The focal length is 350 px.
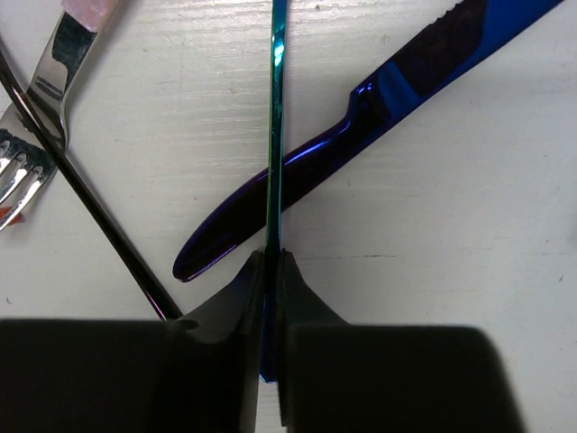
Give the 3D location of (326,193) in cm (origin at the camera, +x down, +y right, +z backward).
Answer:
(-1.1, 1.5, -13.5)

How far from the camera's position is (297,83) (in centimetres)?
12.0

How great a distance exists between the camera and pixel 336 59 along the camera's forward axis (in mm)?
116

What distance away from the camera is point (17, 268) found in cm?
15.7

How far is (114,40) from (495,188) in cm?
14.5

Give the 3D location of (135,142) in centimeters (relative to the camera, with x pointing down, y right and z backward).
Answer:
(-2.9, -5.7, -13.1)

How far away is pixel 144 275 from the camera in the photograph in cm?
15.4

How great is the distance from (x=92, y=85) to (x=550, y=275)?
0.193 metres

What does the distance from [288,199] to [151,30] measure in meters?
0.073

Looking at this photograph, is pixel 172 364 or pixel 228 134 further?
pixel 228 134

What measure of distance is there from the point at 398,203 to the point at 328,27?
6.7cm

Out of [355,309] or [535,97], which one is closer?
[535,97]

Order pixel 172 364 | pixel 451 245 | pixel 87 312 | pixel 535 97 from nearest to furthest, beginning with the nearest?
pixel 172 364 < pixel 535 97 < pixel 451 245 < pixel 87 312

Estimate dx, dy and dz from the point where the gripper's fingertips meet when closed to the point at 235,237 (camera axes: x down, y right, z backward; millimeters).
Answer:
(-10, -15, 7)

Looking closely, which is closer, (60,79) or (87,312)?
(60,79)

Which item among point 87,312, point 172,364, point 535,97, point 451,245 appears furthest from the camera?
point 87,312

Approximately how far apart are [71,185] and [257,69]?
85 mm

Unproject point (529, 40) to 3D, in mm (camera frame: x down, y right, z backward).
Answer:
(-58, 77, -111)

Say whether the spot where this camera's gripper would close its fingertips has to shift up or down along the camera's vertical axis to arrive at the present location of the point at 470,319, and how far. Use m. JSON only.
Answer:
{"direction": "down", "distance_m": 0.027}

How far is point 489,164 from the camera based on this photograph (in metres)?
0.128

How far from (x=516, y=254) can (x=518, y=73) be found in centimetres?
7.0

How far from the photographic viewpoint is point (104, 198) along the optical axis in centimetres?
14.1

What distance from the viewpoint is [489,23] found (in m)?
0.108

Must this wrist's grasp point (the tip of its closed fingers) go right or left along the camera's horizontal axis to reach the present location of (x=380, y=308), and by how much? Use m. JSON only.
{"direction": "right", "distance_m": 0.047}

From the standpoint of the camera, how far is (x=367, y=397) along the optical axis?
0.030m

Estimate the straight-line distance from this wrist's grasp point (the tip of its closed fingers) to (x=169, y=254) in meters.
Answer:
0.044

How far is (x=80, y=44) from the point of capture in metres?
0.112
